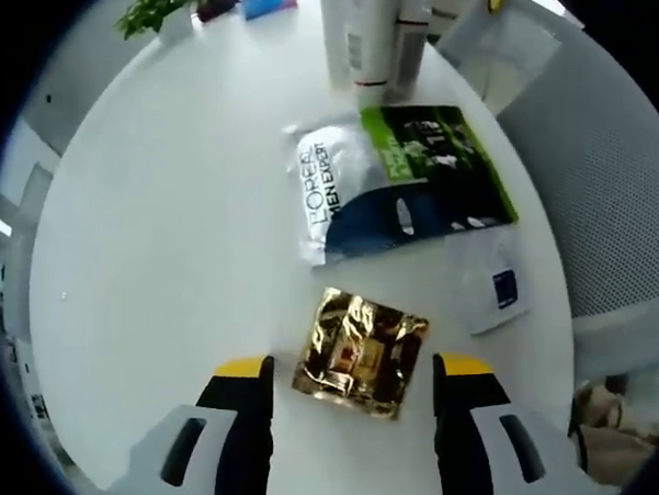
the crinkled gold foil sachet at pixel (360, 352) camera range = 12 cm.
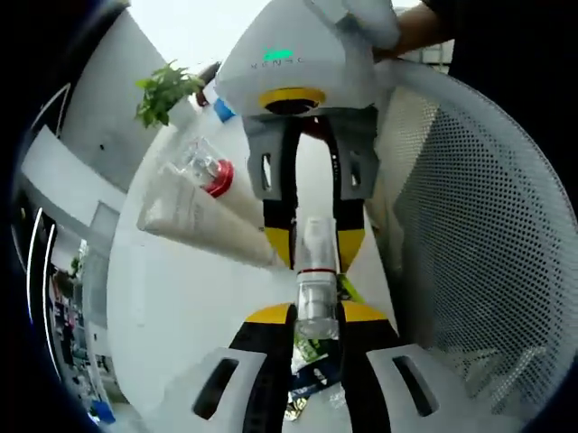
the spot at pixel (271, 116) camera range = 11 cm.
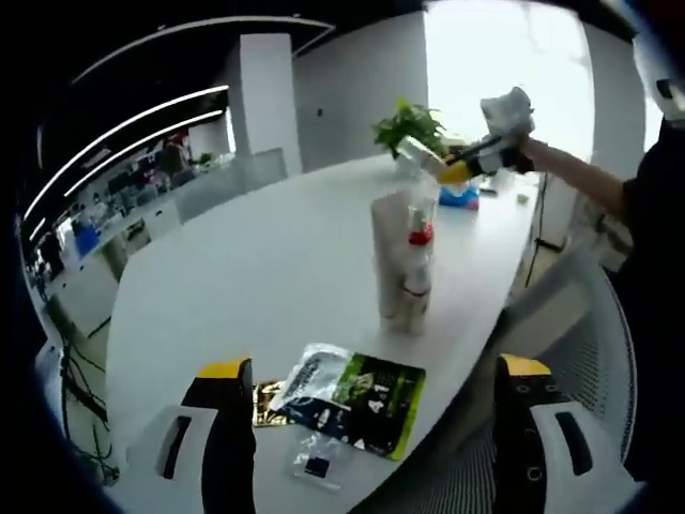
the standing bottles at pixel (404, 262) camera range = 25 cm.
